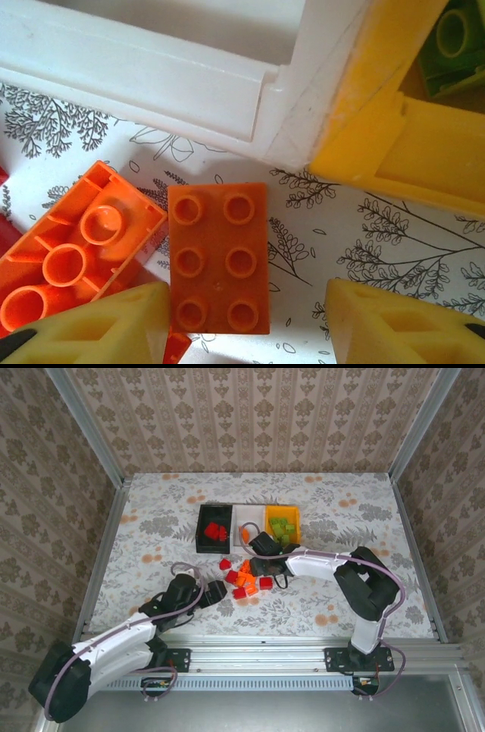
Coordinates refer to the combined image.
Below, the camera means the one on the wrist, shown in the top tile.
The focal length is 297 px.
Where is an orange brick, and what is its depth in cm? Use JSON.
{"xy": [218, 259], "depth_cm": 9.2}
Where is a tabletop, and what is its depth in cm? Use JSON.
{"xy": [364, 228], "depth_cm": 10.7}
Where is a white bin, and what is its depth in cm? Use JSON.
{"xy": [152, 68], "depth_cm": 7.5}
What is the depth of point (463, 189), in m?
0.070
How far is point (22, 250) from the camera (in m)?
0.093
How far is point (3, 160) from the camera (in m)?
0.124
